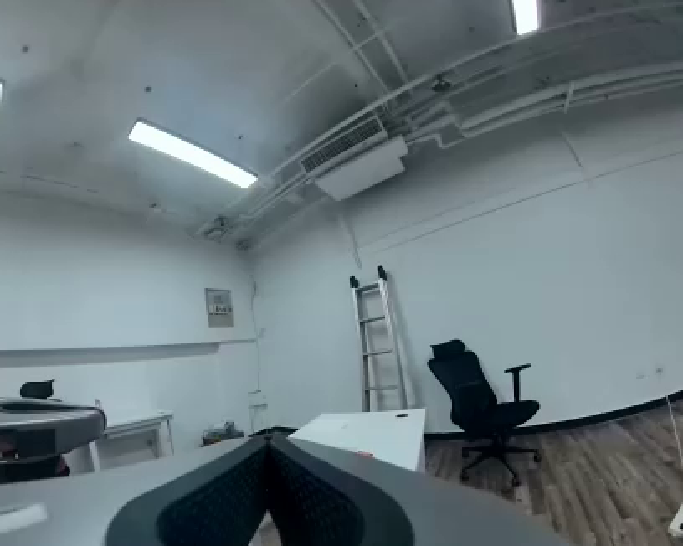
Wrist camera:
Depth estimate for the spot at [422, 228], please.
9 feet
Depth estimate for the spot at [355, 406], please.
8 feet
Depth estimate for the spot at [123, 411], please.
5 feet
Depth estimate for the spot at [407, 265], please.
9 feet
